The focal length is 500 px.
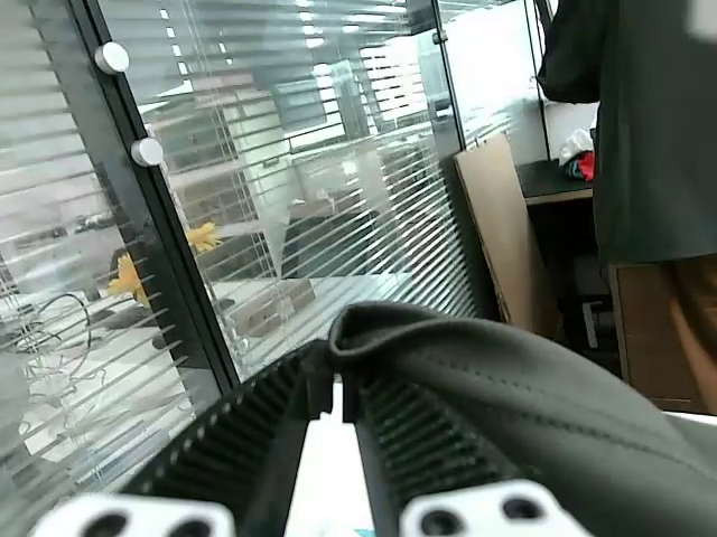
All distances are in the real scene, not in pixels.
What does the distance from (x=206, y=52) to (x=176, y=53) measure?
7.0 centimetres

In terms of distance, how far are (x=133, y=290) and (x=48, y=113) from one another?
0.860 feet

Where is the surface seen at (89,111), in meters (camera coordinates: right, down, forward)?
(-0.372, -0.215, 0.700)

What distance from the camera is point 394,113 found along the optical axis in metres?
1.42

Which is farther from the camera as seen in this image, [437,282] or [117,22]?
[437,282]

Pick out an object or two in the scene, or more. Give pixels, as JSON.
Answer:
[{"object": "olive shirt", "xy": [528, 403]}]

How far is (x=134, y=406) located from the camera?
2.468ft

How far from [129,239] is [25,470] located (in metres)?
0.33

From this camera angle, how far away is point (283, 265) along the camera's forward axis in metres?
1.05

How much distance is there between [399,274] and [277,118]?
21.46 inches

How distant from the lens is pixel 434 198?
1.56 meters

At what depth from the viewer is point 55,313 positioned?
67.4cm

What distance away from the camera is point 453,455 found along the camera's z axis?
88 mm

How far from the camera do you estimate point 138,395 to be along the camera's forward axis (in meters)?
0.76

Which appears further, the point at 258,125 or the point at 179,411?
the point at 258,125

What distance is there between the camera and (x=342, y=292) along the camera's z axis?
47.02 inches

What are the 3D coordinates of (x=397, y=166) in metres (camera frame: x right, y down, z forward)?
(0.106, -0.283, 1.409)

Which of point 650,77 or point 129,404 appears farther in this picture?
point 650,77
